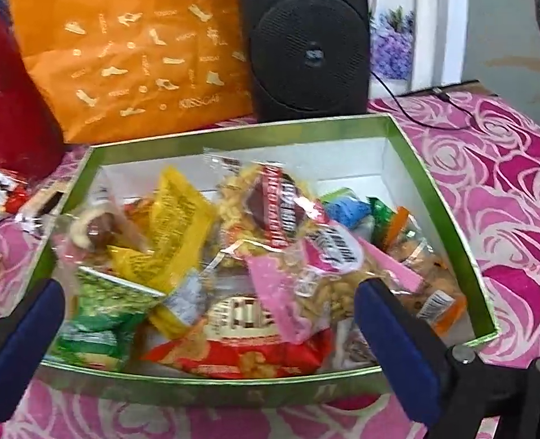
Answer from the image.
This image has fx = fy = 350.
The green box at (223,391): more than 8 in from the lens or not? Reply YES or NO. NO
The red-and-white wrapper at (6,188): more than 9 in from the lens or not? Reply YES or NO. YES
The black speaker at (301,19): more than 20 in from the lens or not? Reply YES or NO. NO
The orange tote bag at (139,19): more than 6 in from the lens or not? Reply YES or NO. YES
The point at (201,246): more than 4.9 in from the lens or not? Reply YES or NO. YES
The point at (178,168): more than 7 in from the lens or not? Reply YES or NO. YES
